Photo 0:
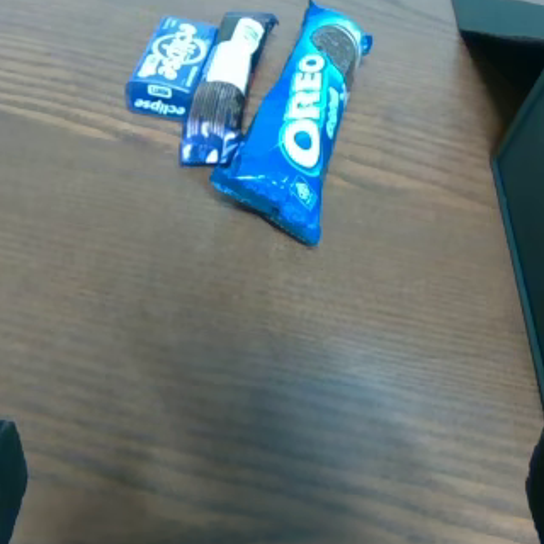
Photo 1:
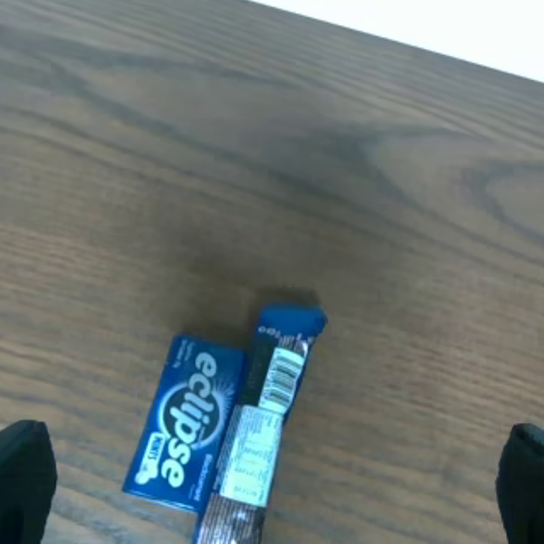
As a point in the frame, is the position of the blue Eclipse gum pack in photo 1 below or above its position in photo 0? Below
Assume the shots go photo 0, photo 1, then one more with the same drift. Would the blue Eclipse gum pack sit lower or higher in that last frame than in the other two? Lower
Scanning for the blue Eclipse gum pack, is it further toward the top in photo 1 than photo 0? No
